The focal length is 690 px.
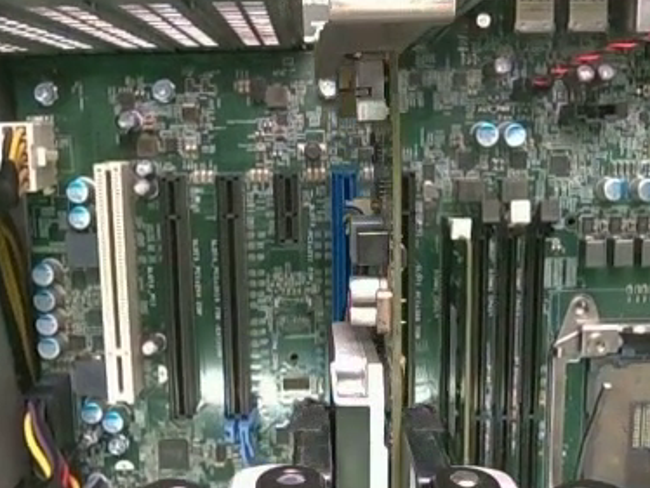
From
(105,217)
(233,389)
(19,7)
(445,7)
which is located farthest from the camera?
(233,389)

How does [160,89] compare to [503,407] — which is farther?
[503,407]

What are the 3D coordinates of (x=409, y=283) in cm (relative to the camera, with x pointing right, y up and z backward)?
(3.1, -1.5, -25.4)

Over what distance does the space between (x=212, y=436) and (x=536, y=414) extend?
0.403 ft

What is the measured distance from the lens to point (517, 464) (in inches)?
10.49

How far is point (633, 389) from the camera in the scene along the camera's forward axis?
0.261 m

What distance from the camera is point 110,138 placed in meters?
0.244

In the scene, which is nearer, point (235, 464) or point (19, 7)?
point (19, 7)

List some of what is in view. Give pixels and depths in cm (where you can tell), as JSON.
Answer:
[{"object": "gpu", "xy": [369, 316]}, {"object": "motherboard", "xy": [603, 141], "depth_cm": 24.7}]

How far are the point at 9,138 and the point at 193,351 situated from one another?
0.325ft

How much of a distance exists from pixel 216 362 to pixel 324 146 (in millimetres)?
90

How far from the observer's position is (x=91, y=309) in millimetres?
254

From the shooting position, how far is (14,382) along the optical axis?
25.2cm

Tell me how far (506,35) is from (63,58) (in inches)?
6.17

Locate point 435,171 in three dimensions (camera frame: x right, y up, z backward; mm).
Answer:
(40, 27, -248)

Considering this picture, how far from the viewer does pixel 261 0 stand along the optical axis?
14.6 cm

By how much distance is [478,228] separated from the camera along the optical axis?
23.6 cm

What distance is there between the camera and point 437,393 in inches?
10.27
